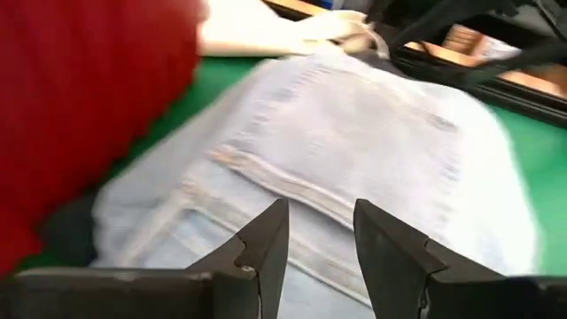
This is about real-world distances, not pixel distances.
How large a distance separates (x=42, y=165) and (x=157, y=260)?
89 mm

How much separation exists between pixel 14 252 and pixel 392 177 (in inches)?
9.23

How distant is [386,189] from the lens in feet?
0.584

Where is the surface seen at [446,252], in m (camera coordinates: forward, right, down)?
(0.065, 0.037, 0.021)

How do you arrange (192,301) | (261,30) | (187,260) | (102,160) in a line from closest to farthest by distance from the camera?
(192,301) → (187,260) → (102,160) → (261,30)

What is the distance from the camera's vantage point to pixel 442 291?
52 millimetres

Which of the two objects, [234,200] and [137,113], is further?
[137,113]

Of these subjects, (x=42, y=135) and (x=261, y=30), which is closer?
(x=42, y=135)

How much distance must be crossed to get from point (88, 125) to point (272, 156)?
0.124m

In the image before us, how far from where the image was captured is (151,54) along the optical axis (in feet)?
0.752

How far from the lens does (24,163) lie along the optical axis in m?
0.150

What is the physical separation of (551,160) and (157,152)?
488 mm

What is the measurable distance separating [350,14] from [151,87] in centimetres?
37.5

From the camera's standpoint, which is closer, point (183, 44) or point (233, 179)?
point (233, 179)

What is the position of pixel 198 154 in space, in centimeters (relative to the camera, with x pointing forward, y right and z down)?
(18.7, -5.7, -0.5)

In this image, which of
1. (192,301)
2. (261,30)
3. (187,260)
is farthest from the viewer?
(261,30)

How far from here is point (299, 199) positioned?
0.554ft

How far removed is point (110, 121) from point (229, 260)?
19.7 cm

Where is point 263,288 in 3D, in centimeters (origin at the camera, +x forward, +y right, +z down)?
(6.8, -0.5, 3.0)

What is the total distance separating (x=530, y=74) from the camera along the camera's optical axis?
557mm

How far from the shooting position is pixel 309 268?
15.3 cm

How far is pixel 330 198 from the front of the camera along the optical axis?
0.171 meters

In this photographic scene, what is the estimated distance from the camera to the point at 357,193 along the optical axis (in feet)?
0.570
